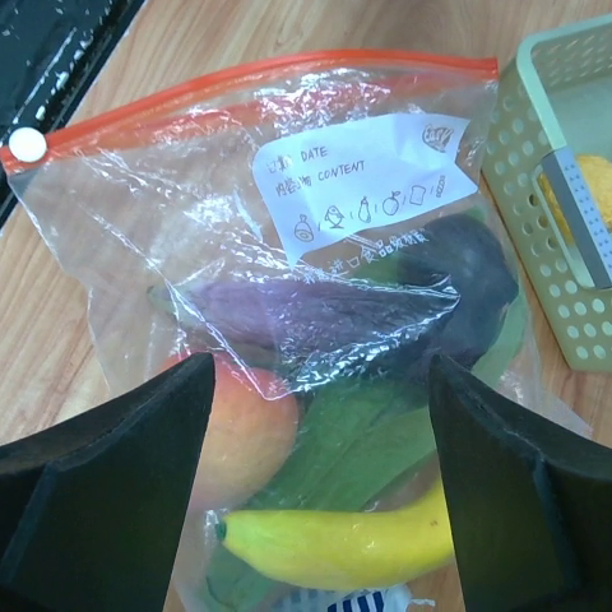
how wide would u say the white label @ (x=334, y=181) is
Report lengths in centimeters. Maybe 5.0 cm.
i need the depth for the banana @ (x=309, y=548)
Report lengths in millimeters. Looks like 206 mm.
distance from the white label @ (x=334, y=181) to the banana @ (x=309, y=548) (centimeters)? I get 16.1 cm.
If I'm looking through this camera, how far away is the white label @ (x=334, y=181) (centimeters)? About 22.9 cm.
